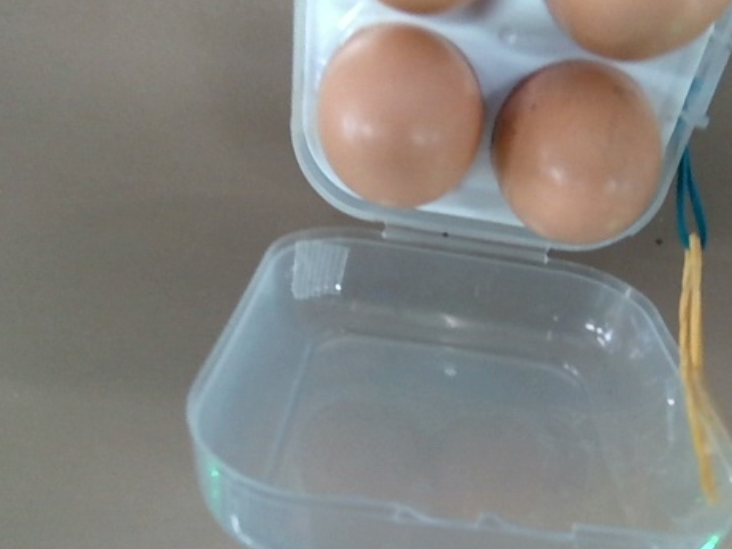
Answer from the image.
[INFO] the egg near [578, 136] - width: 4.2 centimetres
